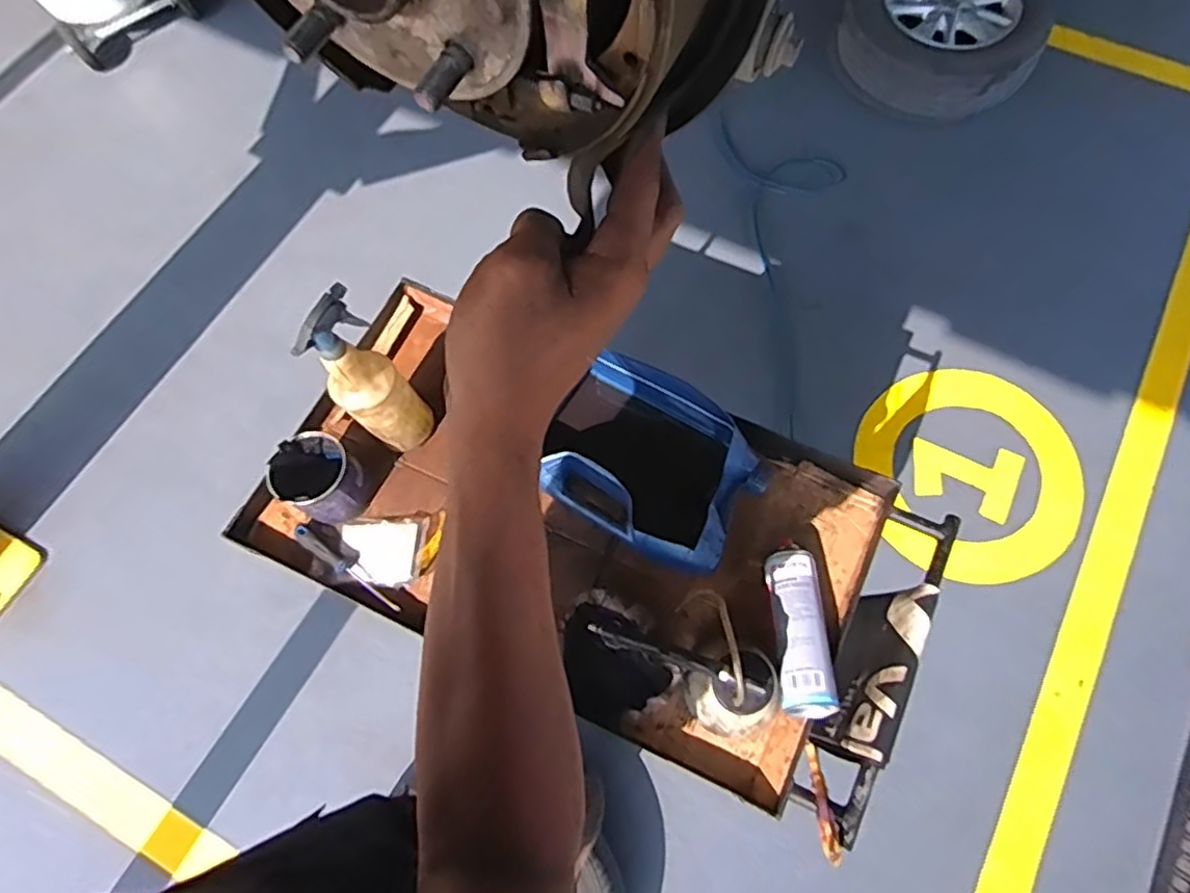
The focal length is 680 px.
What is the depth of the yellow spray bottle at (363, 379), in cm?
85.3
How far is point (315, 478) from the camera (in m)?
0.869
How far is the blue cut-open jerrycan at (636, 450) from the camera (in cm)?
91.8
